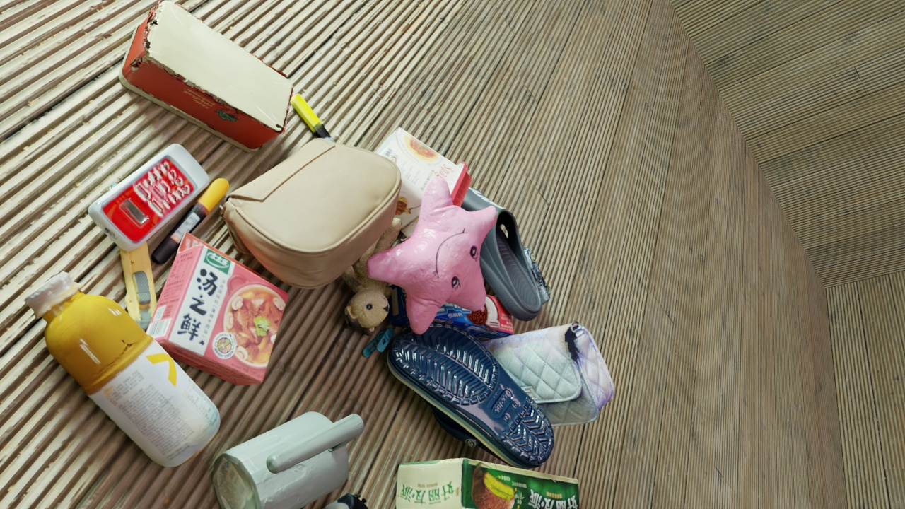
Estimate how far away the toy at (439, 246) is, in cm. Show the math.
Endpoints: (496, 211), (408, 322)
Real size ≈ 17.8 cm
Size in the image = √((496 - 408)² + (322 - 211)²) = 142 px
Focal length ≈ 650 px
Distance = focal length · real size / size in the image = 650 · 17.8 / 142 = 81.5 cm
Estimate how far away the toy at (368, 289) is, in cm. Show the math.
Endpoints: (393, 219), (376, 328)
Real size ≈ 13.9 cm
Size in the image = √((393 - 376)² + (328 - 219)²) = 110 px
Distance = focal length · real size / size in the image = 650 · 13.9 / 110 = 82.1 cm
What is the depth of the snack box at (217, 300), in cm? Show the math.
Endpoints: (162, 288), (276, 336)
Real size ≈ 12.4 cm
Size in the image = √((276 - 162)² + (336 - 288)²) = 124 px
Distance = focal length · real size / size in the image = 650 · 12.4 / 124 = 65.0 cm
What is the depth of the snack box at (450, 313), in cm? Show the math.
Endpoints: (389, 303), (512, 320)
Real size ≈ 17.4 cm
Size in the image = √((512 - 389)² + (320 - 303)²) = 124 px
Distance = focal length · real size / size in the image = 650 · 17.4 / 124 = 91.2 cm
